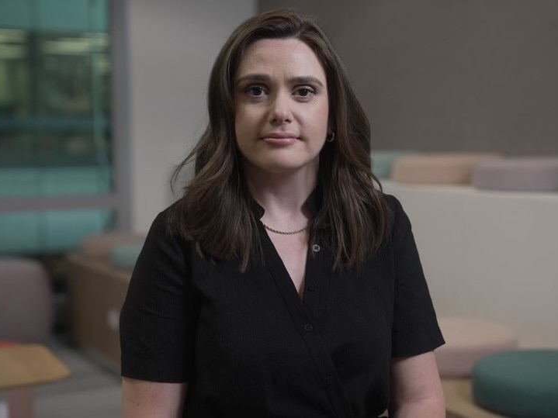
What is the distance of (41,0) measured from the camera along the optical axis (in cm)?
576

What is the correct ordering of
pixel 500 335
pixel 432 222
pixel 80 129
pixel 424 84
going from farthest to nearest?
pixel 80 129, pixel 424 84, pixel 432 222, pixel 500 335

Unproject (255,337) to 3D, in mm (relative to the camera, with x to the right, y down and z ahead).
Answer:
(-36, 199, 1461)

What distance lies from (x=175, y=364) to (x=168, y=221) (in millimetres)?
229

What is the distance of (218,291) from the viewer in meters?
1.48

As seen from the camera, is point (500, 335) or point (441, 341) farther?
point (500, 335)

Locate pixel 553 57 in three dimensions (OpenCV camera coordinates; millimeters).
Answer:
(1056, -581, 3621)

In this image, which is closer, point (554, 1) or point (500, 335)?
point (500, 335)

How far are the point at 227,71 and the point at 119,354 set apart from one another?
3340 millimetres

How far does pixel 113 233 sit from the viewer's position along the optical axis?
218 inches

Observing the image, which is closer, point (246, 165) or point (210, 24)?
point (246, 165)

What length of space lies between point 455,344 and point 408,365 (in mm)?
949

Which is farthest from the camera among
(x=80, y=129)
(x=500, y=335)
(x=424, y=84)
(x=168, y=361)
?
(x=80, y=129)

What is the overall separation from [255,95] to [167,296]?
0.35 meters

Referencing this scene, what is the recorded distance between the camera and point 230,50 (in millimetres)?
1530

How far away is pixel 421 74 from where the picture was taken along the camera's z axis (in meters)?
4.38

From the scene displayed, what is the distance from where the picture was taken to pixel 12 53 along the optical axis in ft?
18.8

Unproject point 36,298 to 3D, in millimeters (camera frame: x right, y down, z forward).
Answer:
(-1335, 496, 5211)

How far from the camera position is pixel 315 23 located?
156cm

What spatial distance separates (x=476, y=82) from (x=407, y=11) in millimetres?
648

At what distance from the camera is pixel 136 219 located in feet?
19.6

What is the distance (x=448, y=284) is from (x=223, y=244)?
1.88 metres

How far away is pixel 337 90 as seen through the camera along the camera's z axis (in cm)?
157
